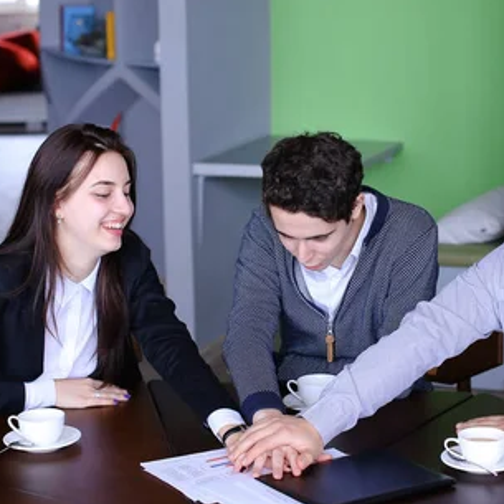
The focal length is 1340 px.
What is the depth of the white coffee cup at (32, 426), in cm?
226.4
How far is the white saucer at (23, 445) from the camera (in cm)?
228.7
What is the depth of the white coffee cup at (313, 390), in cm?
248.6
